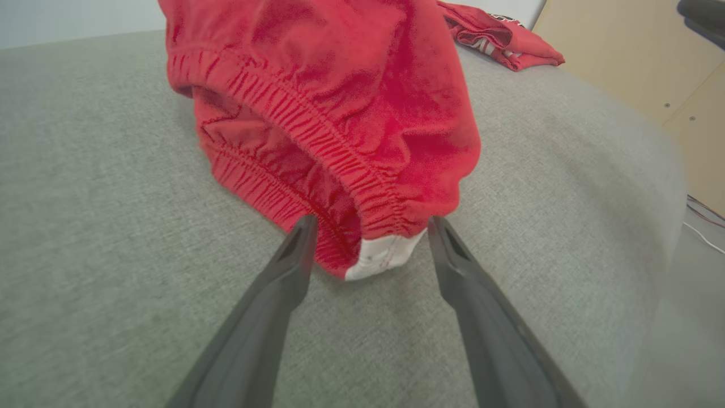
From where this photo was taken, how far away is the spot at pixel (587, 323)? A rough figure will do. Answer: In camera coordinates, the spot at pixel (587, 323) has a depth of 6 in.
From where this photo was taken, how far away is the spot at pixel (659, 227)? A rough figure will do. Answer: In camera coordinates, the spot at pixel (659, 227) has a depth of 9 in.
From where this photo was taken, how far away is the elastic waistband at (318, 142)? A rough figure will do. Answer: In camera coordinates, the elastic waistband at (318, 142) has a depth of 4 in.
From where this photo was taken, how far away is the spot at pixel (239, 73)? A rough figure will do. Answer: In camera coordinates, the spot at pixel (239, 73) has a depth of 4 in.
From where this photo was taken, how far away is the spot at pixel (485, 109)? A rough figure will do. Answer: In camera coordinates, the spot at pixel (485, 109) has a depth of 10 in.
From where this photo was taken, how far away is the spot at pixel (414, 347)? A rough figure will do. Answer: In camera coordinates, the spot at pixel (414, 347) has a depth of 4 in.
